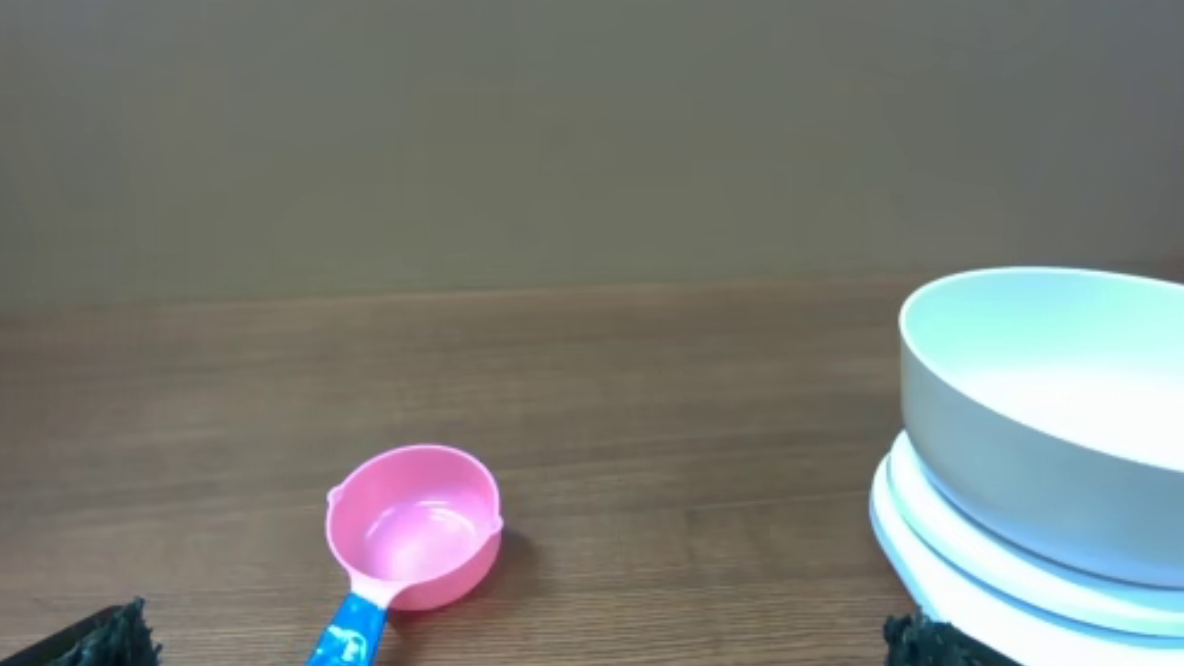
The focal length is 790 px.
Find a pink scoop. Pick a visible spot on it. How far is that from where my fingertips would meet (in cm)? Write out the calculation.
Where the fingertips would meet: pixel (530, 655), depth ≈ 9.5 cm
Pink scoop: pixel (417, 521), depth ≈ 35.8 cm
Ahead = object depth − fingertip depth = 35.8 − 9.5 = 26.3 cm
Right of the fingertips ≈ -5.4 cm
Down from the fingertips ≈ 3.2 cm
Total distance = √(ahead² + right² + down²) = √(26.3² + (-5.4)² + 3.2²) = 27.0 cm
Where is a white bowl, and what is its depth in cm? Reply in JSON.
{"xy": [1110, 388], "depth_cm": 35.9}
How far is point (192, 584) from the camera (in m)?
0.347
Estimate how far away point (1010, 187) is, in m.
0.602
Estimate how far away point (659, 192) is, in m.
0.595
